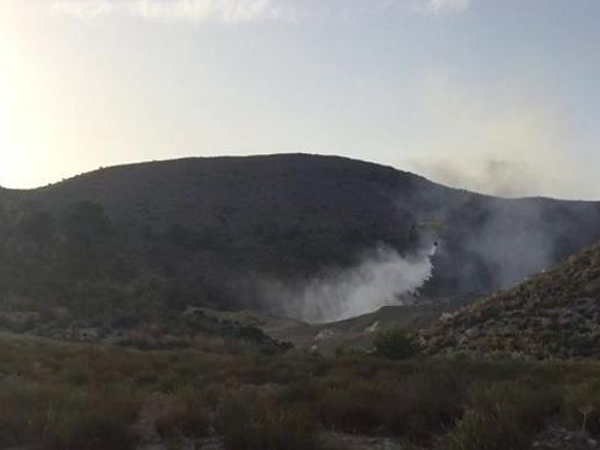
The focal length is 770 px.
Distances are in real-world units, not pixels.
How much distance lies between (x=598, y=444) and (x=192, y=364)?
12.9 metres

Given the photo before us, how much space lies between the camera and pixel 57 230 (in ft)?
241

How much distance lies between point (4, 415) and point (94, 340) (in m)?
23.9

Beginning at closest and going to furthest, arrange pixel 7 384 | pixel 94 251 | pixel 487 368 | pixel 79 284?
pixel 7 384 → pixel 487 368 → pixel 79 284 → pixel 94 251

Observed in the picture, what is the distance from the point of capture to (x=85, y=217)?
78.2m

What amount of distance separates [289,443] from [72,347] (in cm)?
1687

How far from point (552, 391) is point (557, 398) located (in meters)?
0.51

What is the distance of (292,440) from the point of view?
1061 centimetres

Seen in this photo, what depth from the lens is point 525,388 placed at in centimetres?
1291

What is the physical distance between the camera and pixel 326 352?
44.0 metres

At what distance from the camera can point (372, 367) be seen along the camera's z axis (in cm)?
2018

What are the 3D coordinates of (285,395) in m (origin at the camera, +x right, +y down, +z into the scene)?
(-0.28, 3.13, 13.96)

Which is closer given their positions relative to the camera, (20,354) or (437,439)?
(437,439)

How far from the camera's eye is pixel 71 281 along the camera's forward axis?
5684cm

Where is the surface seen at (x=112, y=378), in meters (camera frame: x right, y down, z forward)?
(-4.69, 3.85, 18.92)

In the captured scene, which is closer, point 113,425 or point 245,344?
point 113,425

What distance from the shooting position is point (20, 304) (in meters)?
42.8

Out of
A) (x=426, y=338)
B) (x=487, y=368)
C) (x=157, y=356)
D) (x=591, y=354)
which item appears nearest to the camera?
(x=487, y=368)

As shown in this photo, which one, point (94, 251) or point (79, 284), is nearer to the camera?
point (79, 284)

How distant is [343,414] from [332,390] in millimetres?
1891

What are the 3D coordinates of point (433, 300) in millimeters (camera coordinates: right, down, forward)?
(13488, 7706, 78020)

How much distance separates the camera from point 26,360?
2116 cm

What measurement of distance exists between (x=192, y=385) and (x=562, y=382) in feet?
25.8
